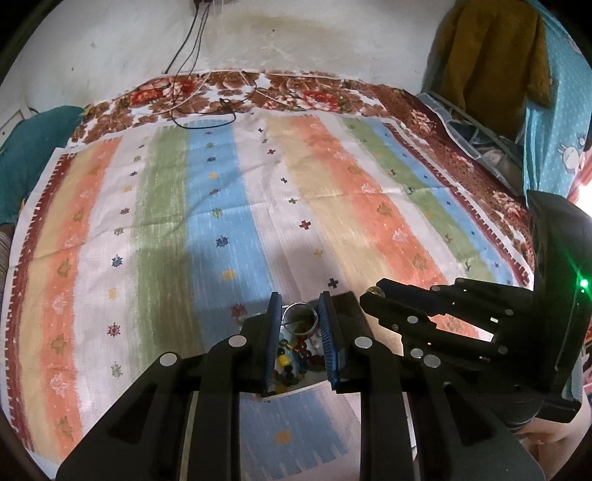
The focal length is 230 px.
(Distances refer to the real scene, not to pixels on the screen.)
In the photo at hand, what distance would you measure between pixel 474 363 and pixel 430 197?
575 millimetres

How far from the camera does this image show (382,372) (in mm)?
60

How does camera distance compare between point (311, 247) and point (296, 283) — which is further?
point (311, 247)

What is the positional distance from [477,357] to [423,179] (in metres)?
0.652

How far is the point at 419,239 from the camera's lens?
1.429ft

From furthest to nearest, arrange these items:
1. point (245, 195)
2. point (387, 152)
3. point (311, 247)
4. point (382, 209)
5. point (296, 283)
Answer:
point (387, 152) → point (382, 209) → point (245, 195) → point (311, 247) → point (296, 283)

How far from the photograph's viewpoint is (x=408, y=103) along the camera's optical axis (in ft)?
2.943

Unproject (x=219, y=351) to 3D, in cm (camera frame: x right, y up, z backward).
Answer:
(-2.8, -3.7, -6.9)

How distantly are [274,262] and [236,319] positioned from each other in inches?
4.13

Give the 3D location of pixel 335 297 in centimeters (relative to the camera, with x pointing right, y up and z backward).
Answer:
(4.2, -6.3, -26.0)

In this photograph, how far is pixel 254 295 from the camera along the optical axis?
305mm

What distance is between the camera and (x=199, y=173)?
1.409 ft

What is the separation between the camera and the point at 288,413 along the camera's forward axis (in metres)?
0.213

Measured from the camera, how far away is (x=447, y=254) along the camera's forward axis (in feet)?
1.396

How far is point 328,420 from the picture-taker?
0.210 m

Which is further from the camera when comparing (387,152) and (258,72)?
(258,72)

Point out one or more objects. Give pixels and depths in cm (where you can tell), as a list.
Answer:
- striped woven bedspread (333, 207): 43.3 cm
- thin silver wire ring (300, 313)

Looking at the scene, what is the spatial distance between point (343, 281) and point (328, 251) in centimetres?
5.7
